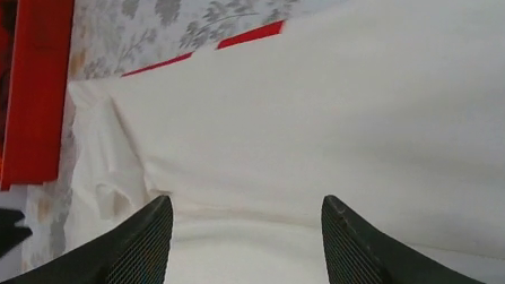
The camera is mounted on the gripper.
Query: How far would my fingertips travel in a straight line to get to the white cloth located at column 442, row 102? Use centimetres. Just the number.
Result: 10.3
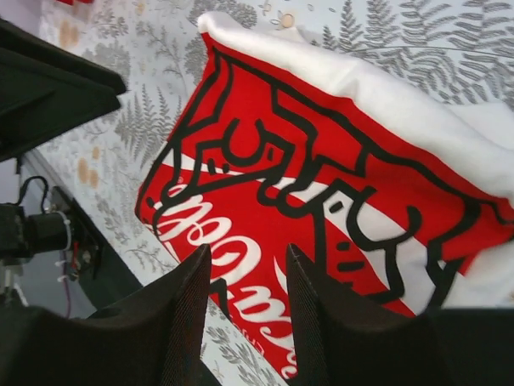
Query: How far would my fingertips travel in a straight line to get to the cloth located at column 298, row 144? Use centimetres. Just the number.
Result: 10.2
